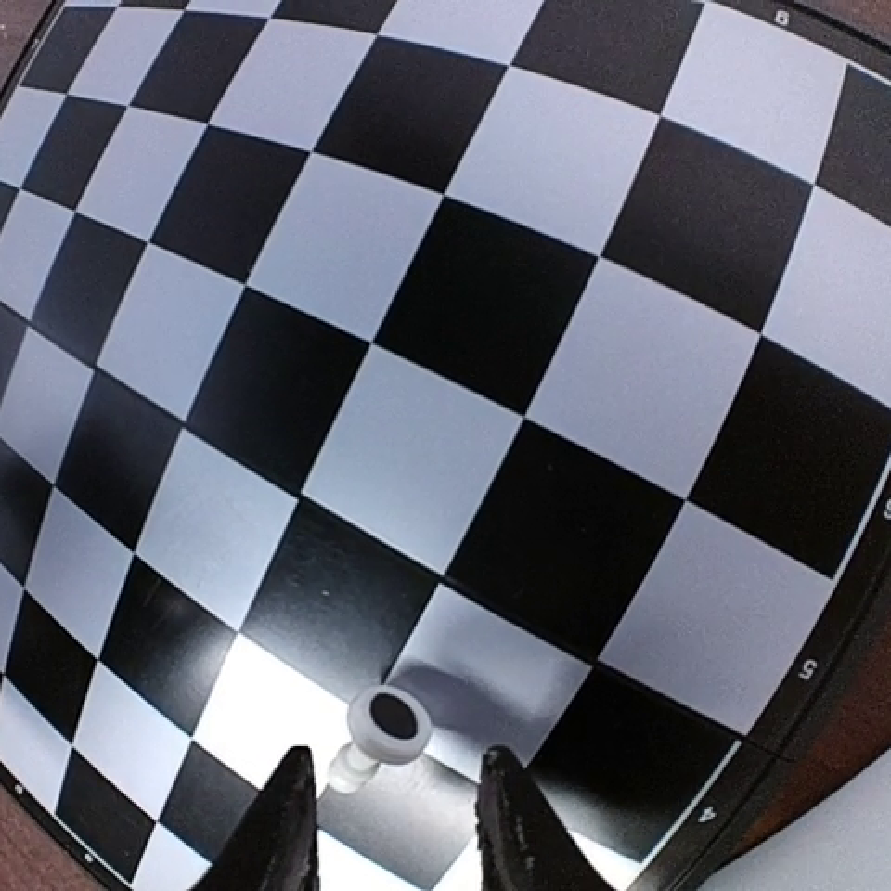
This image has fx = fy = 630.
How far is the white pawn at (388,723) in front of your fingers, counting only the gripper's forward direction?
0.3 in
